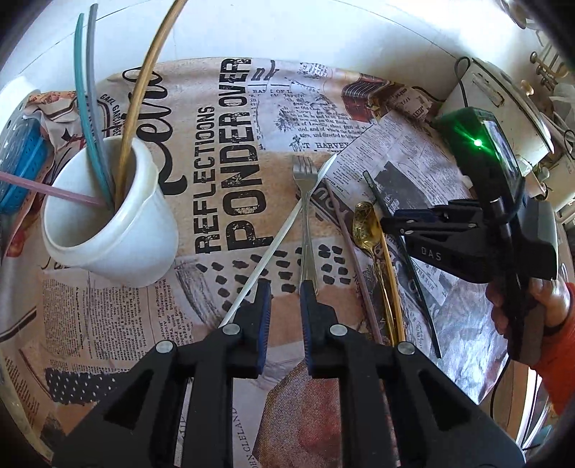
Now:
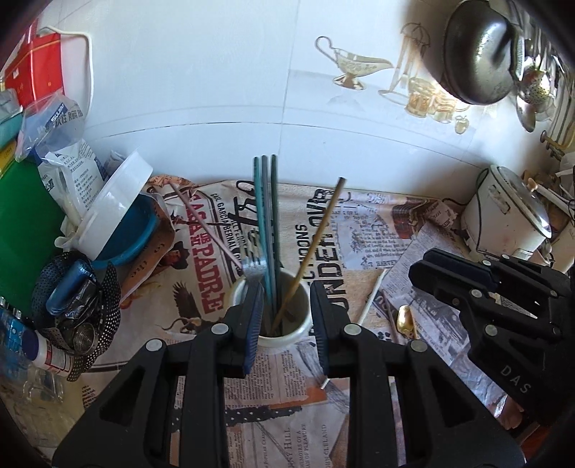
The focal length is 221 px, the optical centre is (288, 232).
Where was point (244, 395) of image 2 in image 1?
[115, 353]
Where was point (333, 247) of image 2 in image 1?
[248, 126]
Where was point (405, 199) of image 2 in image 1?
[358, 75]
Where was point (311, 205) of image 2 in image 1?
[224, 85]
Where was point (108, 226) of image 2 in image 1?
out of view
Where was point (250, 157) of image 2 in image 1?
[140, 42]
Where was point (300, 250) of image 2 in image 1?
[199, 134]
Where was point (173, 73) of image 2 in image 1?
out of view
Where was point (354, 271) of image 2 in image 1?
[278, 154]
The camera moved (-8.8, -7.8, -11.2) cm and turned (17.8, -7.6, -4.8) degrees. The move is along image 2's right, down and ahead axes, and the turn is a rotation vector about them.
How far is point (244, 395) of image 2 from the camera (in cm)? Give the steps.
In image 1: (115, 353)
Lens distortion: too large to triangulate
Depth by eye ≈ 21.8 cm
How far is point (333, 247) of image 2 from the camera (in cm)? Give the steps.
In image 1: (248, 126)
Lens distortion: too large to triangulate
Depth by eye ≈ 39.2 cm
